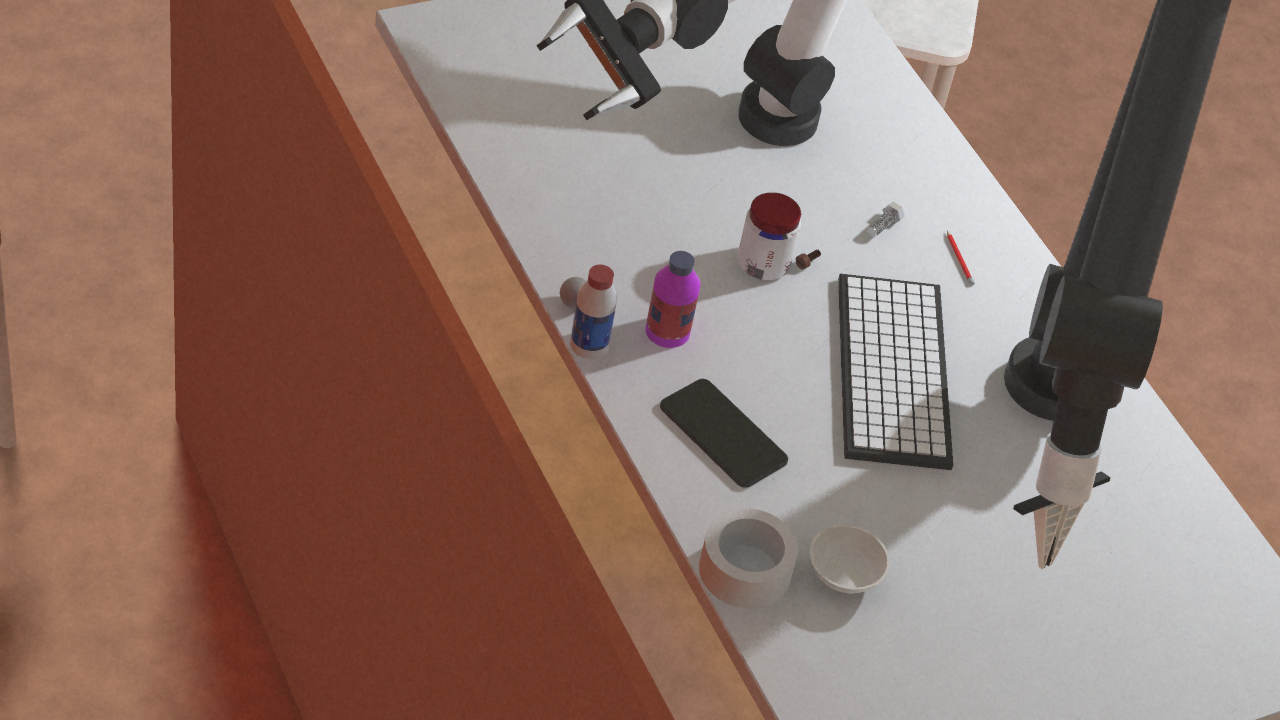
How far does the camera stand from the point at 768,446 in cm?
291.1

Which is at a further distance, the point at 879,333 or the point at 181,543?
the point at 181,543

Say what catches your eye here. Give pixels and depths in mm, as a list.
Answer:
- keyboard [894,372]: 3008 mm
- bolt [806,259]: 3120 mm

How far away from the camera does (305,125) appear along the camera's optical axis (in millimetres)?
2756

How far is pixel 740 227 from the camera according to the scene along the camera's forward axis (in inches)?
124.79

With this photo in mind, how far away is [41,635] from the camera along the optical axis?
11.559 feet

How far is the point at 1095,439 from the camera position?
2.495 metres

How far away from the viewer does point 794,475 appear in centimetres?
289.7

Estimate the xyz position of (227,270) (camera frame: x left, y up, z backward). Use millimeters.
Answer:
(549, 119, -3270)

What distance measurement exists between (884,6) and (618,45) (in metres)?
1.170

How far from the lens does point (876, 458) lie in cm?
292.0

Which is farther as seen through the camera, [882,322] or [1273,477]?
[1273,477]

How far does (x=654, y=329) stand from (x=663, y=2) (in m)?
0.397

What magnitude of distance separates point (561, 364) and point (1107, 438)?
1.229 meters

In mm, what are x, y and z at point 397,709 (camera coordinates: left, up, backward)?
(295, -425, -2985)

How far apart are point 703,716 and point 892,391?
791 millimetres

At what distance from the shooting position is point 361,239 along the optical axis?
2.658 metres

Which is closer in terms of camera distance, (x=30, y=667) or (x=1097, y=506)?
(x=1097, y=506)
